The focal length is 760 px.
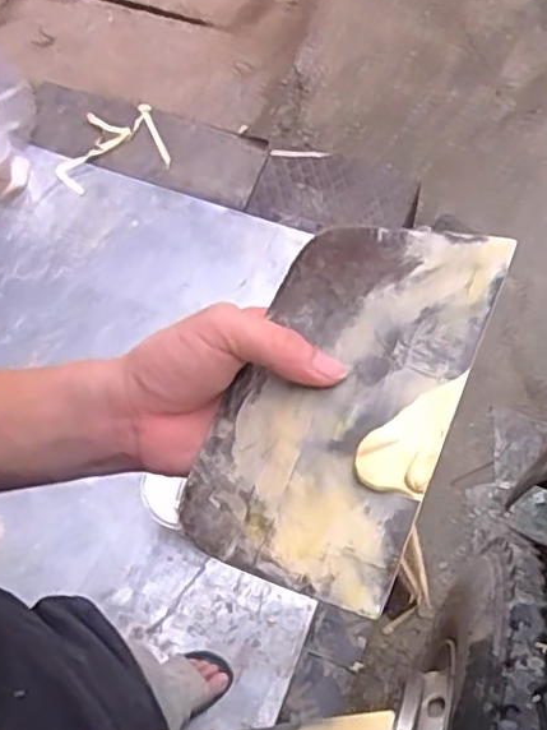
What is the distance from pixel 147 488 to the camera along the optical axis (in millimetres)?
1282

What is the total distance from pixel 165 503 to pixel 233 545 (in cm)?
96.0

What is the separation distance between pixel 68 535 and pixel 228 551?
1156 mm

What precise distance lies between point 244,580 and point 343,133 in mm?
1711

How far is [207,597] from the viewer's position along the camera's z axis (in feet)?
4.561

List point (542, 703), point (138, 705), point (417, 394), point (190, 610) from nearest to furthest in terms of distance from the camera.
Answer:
point (417, 394)
point (138, 705)
point (542, 703)
point (190, 610)

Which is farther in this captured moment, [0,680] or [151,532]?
[151,532]

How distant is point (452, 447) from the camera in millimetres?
2192

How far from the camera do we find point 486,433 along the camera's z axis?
7.192 feet

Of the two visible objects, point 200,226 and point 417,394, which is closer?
point 417,394

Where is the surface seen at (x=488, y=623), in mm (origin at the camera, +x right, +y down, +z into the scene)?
(360, 431, 1216)

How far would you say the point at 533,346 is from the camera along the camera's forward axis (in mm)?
2293

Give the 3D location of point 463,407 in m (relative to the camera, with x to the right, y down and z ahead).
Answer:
(0.566, 0.128, 2.199)

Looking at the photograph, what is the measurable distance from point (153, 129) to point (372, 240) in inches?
56.61

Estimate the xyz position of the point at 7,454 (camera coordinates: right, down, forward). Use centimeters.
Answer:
(-13.3, 4.6, 39.2)

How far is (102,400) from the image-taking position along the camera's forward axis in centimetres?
37.0

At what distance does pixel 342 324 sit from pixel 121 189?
1.388 metres

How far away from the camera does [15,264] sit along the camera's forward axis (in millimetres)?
1628

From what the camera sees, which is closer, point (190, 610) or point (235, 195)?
point (190, 610)

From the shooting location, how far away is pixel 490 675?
113.0cm

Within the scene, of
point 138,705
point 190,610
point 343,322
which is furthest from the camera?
point 190,610

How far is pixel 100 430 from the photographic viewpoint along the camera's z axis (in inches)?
14.64

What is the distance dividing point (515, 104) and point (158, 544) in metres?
2.034
